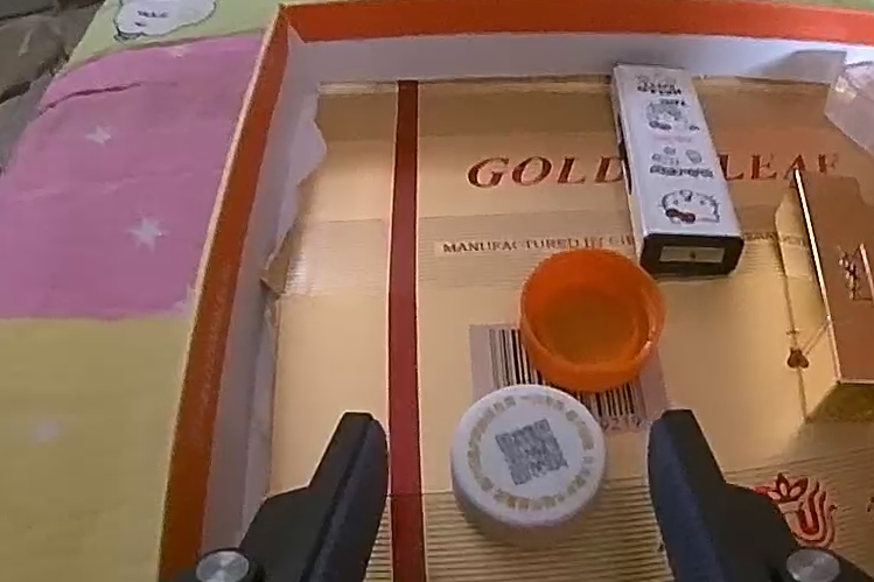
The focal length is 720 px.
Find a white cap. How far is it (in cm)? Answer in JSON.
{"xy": [526, 448], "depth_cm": 12.8}
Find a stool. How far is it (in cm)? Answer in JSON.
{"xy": [14, 53], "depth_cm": 88.7}
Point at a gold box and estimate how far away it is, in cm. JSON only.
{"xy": [844, 327], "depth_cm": 14.2}
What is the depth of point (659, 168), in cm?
17.9
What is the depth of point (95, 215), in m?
0.179
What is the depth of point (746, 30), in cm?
21.7
